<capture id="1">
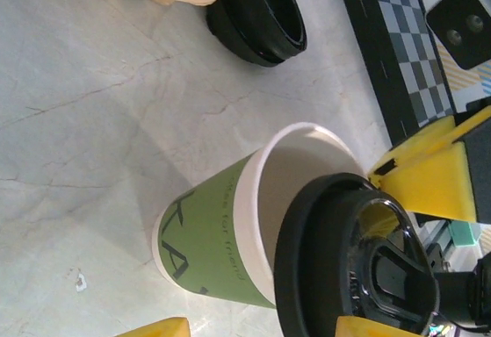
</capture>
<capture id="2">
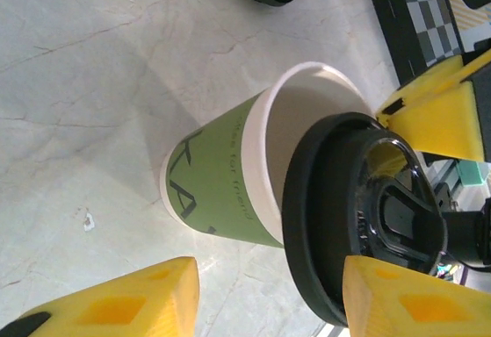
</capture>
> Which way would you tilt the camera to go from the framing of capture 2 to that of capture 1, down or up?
up
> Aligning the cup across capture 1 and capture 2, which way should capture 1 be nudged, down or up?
up
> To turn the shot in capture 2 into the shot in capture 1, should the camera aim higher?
yes
